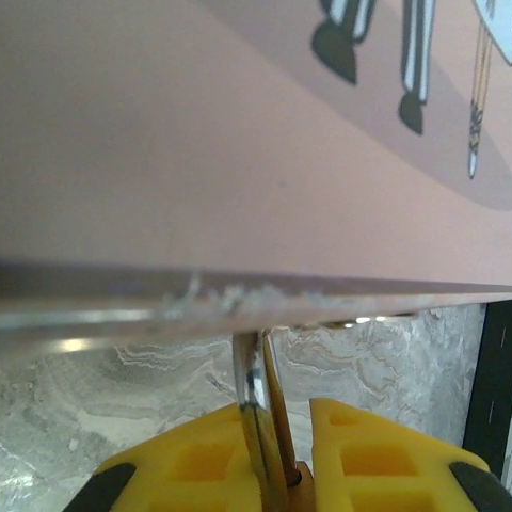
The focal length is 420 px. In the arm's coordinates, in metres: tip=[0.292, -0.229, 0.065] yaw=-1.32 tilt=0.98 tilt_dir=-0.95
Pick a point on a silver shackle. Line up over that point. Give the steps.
Silver shackle: at (254, 405)
Going straight down, the gripper lands at: (152, 362)
Offset right in the picture ≈ -0.025 m (as if seen from straight overhead; perspective puts the point's pixel right of the landing spot)
Offset up in the picture ≈ 0.016 m (as if seen from straight overhead; perspective puts the point's pixel below the landing spot)
Picture right, in the arm's axes = (cos(yaw), sin(yaw)) = (cos(-1.32), sin(-1.32)) = (0.248, -0.969)
Picture up, in the arm's axes = (-sin(yaw), cos(yaw)) = (0.969, 0.248)
Move = offset right × picture right + offset up × picture up = -0.025 × (0.248, -0.969) + 0.016 × (0.969, 0.248) = (0.009, 0.028) m
Goal = tip + move = (0.292, -0.229) + (0.009, 0.028) = (0.301, -0.201) m
Distance to move = √(0.009² + 0.028²) = 0.029 m
Lined up before the move (within 0.02 m)? 0.029 ≥ 0.02, so no
